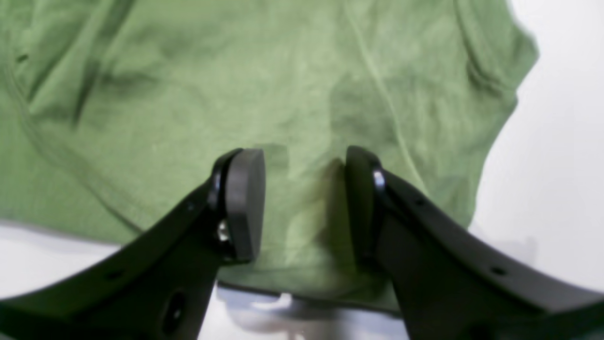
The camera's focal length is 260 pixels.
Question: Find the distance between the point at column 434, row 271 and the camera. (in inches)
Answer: 2.5 inches

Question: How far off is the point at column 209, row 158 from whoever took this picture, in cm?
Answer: 12.0 centimetres

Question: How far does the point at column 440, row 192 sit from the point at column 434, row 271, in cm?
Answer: 6.0 centimetres

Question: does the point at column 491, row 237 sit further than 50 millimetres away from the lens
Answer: yes

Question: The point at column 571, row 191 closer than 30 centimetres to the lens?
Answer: yes

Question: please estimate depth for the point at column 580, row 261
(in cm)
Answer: 12.8 centimetres

